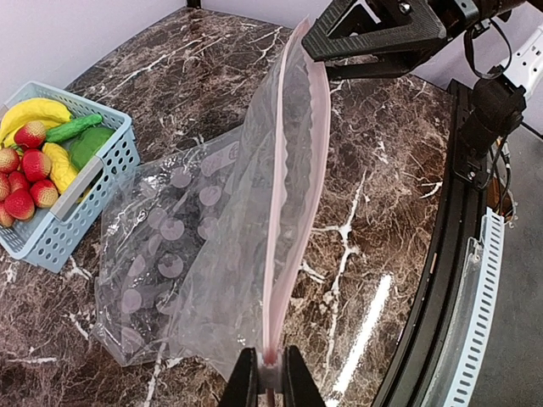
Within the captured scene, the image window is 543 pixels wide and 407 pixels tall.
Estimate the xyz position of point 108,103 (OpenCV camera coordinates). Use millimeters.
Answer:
(-274, -177, 441)

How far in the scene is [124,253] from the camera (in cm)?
31.2

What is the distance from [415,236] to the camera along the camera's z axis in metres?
0.34

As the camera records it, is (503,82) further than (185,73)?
No

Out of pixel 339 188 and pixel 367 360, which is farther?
pixel 339 188

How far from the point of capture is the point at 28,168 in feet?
0.90

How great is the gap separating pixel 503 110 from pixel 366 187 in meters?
0.24

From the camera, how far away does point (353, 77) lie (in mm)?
199

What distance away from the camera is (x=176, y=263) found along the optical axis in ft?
1.01

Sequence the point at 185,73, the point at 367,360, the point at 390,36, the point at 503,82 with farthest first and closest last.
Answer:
1. the point at 185,73
2. the point at 503,82
3. the point at 367,360
4. the point at 390,36

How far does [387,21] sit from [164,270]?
30.9cm

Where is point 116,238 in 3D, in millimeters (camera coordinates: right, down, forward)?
(-178, 41, 320)

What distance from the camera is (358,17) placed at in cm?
15.9

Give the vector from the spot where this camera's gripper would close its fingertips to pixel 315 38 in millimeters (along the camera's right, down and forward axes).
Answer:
(27, -149, 54)

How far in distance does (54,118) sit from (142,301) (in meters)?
0.30

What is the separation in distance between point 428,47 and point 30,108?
51.3cm

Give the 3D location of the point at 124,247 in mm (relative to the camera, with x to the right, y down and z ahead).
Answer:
(-166, 50, 316)

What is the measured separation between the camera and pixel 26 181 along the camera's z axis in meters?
0.29

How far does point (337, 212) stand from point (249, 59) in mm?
344

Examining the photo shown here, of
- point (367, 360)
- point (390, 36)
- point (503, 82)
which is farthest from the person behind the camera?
point (503, 82)

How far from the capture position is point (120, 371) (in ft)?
0.81

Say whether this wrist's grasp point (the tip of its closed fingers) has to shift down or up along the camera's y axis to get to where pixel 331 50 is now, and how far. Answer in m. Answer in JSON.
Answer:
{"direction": "up", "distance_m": 0.141}

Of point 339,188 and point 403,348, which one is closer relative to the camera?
point 403,348

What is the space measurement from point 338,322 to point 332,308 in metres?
0.02

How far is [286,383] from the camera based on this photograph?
0.242ft

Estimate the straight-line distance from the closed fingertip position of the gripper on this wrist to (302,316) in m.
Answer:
0.21

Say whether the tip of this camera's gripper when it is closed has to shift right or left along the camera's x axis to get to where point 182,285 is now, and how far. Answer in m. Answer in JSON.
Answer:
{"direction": "left", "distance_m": 0.089}
